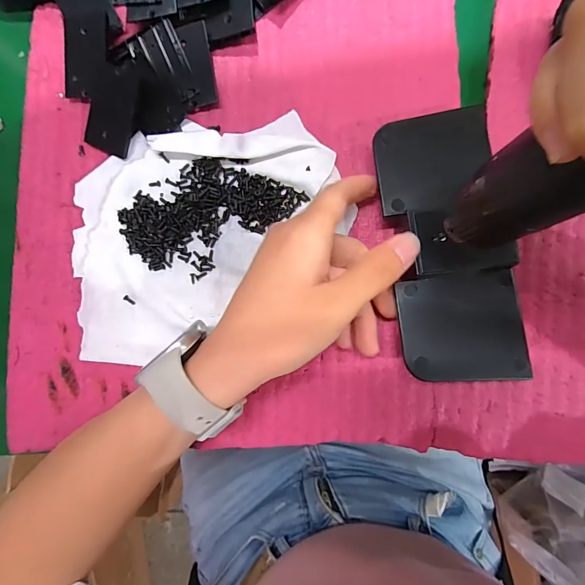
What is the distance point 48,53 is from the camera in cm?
28.0

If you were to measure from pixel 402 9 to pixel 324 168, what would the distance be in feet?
0.404

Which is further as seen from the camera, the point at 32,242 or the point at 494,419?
the point at 32,242

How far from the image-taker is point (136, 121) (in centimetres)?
25.3

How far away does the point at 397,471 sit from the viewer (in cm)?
41.5

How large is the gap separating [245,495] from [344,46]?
0.461 m

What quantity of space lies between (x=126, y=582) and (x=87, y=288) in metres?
0.971

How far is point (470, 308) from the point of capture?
21.9 centimetres

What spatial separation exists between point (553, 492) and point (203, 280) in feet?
2.431

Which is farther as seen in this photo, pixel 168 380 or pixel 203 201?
pixel 203 201

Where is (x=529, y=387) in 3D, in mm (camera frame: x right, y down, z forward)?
(145, 58, 228)

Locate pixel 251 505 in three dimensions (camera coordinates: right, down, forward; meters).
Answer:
(-0.048, 0.248, 0.434)

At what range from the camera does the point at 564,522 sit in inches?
24.74

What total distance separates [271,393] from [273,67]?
22.6 cm

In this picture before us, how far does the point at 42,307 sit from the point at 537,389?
0.332 metres

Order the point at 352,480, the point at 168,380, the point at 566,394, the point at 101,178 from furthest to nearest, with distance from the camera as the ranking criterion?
the point at 352,480 → the point at 101,178 → the point at 566,394 → the point at 168,380

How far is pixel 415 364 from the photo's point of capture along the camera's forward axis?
0.214 meters

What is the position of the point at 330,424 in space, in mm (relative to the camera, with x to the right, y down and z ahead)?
(24, 85, 239)

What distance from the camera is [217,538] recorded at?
0.436 m

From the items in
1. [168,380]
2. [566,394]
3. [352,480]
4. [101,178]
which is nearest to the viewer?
[168,380]

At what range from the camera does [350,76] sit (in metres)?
0.256

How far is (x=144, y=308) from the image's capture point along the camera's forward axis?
254mm
